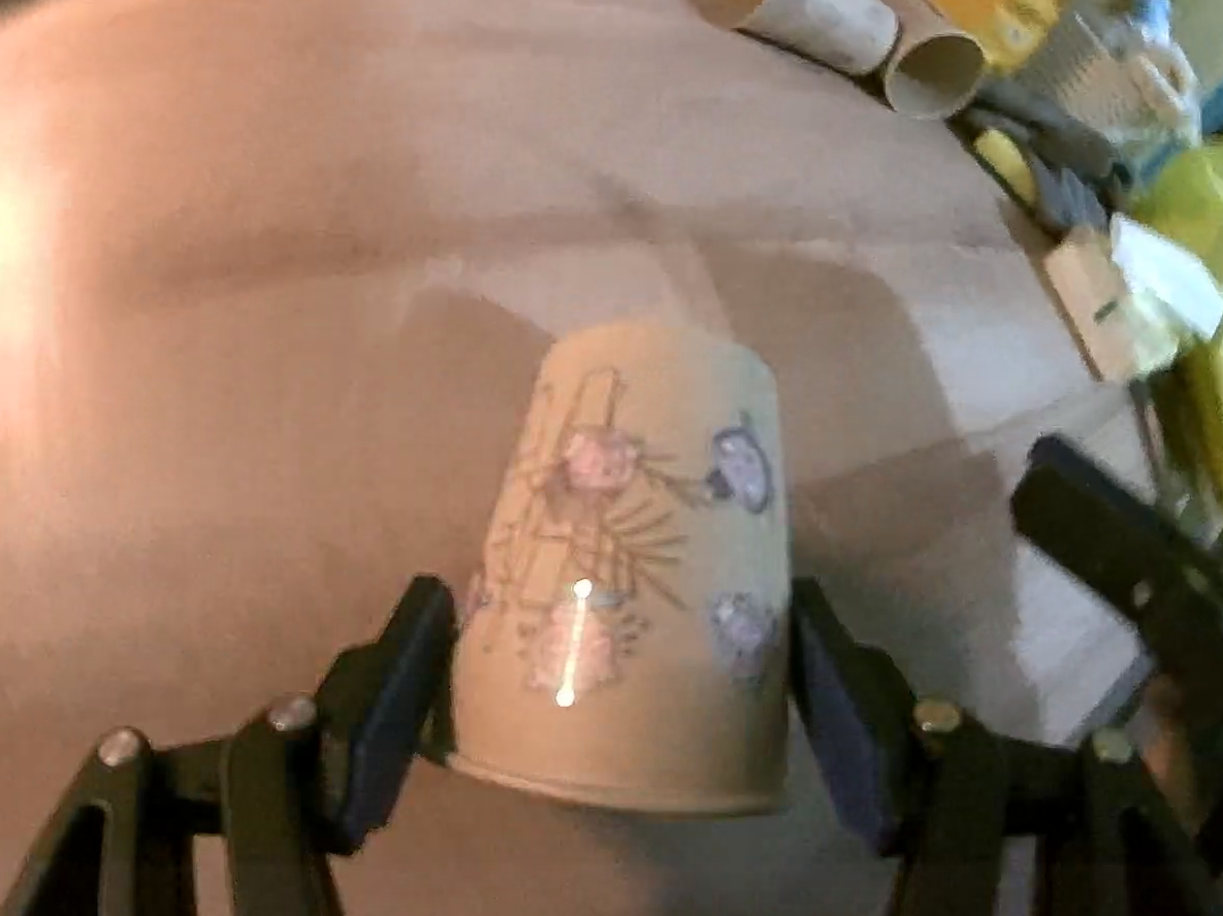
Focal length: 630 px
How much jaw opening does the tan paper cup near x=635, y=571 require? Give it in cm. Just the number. 5.3
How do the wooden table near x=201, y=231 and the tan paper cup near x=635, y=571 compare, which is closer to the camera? tan paper cup
